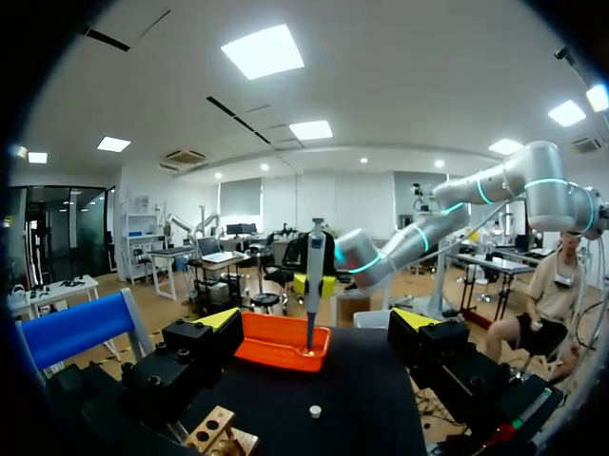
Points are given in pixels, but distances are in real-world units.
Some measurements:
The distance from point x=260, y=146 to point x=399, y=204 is 368 cm.
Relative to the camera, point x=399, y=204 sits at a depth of 495 cm.
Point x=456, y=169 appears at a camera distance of 401 cm.
